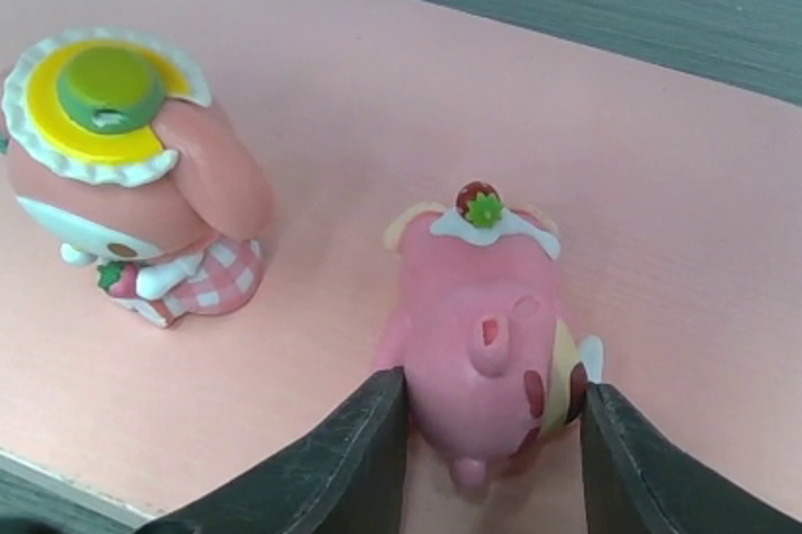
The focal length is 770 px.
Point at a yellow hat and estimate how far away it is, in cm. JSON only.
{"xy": [84, 98], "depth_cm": 12.5}
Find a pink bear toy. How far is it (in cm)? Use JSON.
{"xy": [477, 334], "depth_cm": 12.9}
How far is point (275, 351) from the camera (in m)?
0.165
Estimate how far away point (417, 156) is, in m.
0.204
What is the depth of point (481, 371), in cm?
12.8
